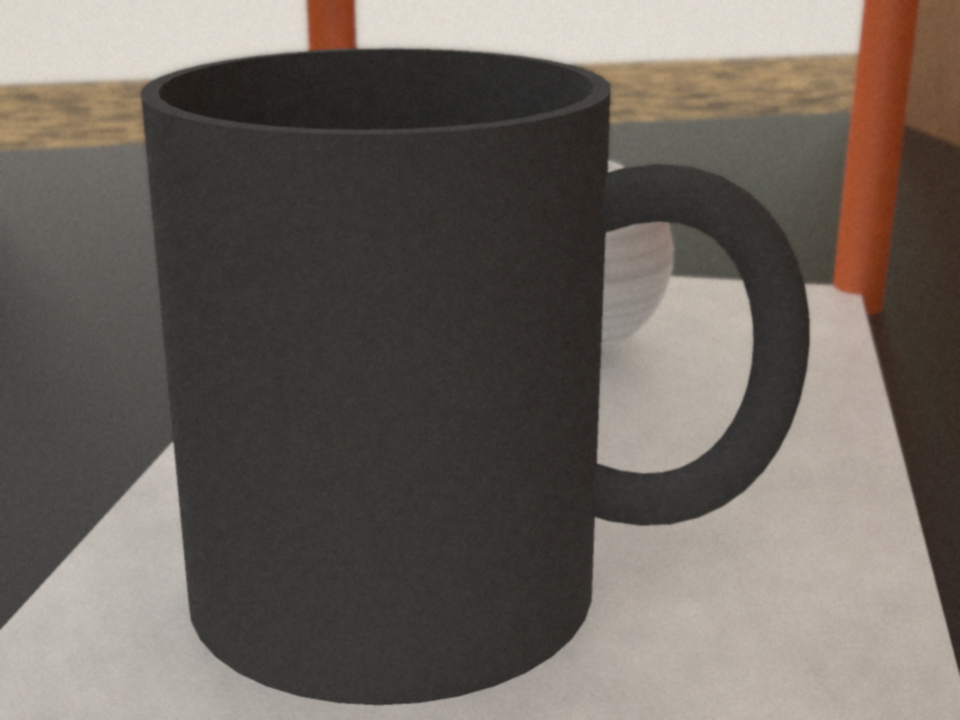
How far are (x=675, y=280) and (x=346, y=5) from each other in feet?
0.460

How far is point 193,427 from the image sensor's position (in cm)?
22.7

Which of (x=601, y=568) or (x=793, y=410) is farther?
(x=601, y=568)

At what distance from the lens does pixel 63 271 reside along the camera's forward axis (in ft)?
1.558

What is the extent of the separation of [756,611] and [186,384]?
0.117 meters

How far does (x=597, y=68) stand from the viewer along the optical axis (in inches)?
198.40

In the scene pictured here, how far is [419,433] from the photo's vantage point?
0.695 ft

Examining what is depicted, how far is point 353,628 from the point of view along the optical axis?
225 mm

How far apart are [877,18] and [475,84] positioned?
18.9cm

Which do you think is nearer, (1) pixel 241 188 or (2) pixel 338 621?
(1) pixel 241 188

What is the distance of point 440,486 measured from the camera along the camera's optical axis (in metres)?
0.216

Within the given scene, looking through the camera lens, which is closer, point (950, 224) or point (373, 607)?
point (373, 607)

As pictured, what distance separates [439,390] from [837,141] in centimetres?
50.9

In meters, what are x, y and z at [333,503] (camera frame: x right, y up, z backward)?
(-0.024, -0.023, -0.216)

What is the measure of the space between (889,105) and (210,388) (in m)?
0.267

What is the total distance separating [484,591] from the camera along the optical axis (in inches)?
8.94

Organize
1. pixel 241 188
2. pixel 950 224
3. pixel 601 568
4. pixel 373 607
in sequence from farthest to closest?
pixel 950 224, pixel 601 568, pixel 373 607, pixel 241 188

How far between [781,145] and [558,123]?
1.579 ft

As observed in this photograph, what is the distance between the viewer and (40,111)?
427.9 cm

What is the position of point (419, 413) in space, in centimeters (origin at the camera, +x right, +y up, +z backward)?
(-1.0, -0.8, -21.1)

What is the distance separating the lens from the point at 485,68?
261 mm

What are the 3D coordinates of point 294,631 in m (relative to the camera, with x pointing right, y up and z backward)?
(-0.032, -0.046, -0.228)

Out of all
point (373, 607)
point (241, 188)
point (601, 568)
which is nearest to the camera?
point (241, 188)
